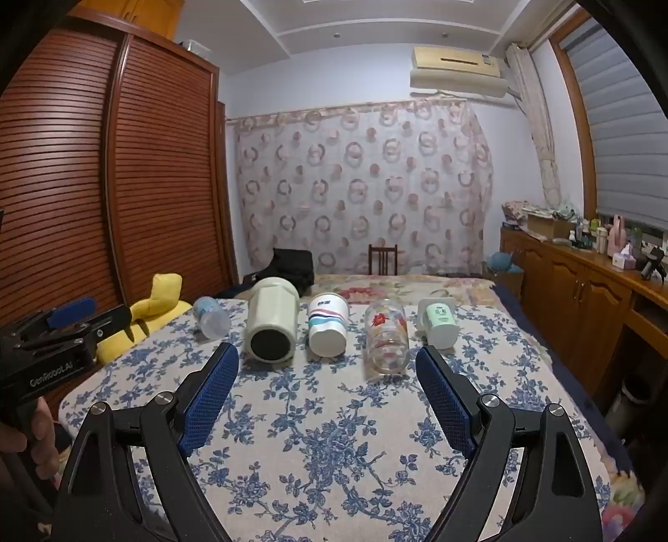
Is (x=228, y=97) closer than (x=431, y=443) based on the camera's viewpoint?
No

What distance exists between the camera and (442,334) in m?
0.328

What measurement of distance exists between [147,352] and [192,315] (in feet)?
0.506

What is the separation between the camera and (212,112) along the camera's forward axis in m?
1.137

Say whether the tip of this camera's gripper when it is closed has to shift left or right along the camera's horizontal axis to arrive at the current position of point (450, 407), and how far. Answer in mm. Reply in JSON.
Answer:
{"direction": "right", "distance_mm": 42}

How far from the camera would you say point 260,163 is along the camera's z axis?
2117 millimetres

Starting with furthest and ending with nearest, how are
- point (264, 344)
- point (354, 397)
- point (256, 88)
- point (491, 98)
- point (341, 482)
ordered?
point (256, 88) → point (491, 98) → point (264, 344) → point (354, 397) → point (341, 482)

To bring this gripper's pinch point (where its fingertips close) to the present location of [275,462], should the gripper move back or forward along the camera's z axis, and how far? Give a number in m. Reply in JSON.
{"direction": "forward", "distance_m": 0.055}

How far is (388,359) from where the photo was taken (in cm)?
29.1

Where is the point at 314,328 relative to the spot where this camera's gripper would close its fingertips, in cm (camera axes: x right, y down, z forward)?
(-1.8, 3.4, 21.3)

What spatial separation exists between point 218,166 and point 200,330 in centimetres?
118.4

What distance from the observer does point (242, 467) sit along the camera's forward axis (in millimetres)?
176

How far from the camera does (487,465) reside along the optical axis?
0.139 ft

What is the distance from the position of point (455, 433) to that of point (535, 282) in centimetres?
183.3

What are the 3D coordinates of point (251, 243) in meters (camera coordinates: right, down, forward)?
(-0.714, -0.317, 2.361)

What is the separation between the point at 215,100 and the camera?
1.133 metres

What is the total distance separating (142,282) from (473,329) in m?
1.073

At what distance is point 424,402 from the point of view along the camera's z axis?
9.68 inches

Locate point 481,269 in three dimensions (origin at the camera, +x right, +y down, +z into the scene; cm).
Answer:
(131.1, -6.4, 190.5)

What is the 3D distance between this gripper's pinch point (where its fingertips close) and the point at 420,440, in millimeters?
162

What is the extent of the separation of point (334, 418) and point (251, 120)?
2.495 m

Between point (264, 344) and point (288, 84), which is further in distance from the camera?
point (288, 84)

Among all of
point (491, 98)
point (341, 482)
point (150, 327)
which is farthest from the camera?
point (491, 98)

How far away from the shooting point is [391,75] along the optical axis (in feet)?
5.469

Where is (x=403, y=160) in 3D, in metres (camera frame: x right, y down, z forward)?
(0.626, -0.950, 1.883)

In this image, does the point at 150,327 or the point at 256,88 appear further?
the point at 256,88

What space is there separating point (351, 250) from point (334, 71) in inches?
66.30
